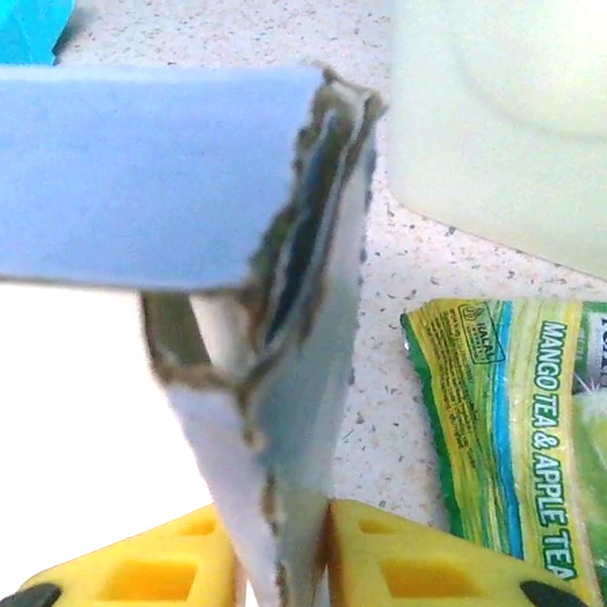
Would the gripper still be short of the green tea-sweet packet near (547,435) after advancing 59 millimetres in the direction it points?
No.
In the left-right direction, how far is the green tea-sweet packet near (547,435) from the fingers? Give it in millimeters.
Right 65 millimetres.
